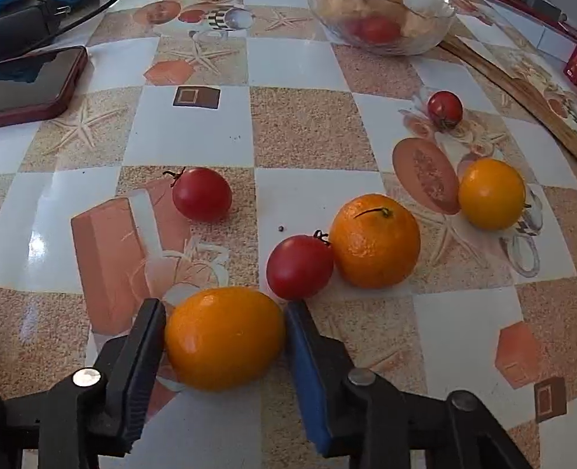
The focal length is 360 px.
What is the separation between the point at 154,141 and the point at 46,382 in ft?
0.40

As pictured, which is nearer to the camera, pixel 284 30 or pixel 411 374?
pixel 411 374

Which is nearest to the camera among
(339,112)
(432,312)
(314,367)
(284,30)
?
(314,367)

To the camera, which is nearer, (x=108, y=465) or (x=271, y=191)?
(x=108, y=465)

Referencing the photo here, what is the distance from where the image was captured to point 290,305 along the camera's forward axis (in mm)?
115

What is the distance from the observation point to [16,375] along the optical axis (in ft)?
0.32

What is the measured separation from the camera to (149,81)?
0.19 meters

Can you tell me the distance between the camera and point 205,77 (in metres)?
0.20

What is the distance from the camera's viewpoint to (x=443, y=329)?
13.6cm

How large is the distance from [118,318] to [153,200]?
0.179 ft

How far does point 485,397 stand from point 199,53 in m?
0.25

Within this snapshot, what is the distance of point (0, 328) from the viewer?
0.343ft

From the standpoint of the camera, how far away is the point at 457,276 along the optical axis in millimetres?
150

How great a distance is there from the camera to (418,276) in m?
0.15

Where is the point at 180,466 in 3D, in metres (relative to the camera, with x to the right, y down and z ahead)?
(-0.031, 0.077, 0.096)

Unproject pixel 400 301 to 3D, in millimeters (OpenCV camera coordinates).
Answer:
(46, 27, 140)

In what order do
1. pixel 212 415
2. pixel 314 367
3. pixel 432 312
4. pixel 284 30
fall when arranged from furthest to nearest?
pixel 284 30
pixel 432 312
pixel 212 415
pixel 314 367

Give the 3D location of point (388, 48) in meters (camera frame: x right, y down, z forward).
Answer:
(0.078, -0.132, 0.229)

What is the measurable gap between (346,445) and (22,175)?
182mm

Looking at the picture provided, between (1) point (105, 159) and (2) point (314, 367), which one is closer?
(2) point (314, 367)

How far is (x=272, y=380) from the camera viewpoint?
117 mm

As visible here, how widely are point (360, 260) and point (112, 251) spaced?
0.10 m

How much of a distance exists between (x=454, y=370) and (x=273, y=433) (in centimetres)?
7.5
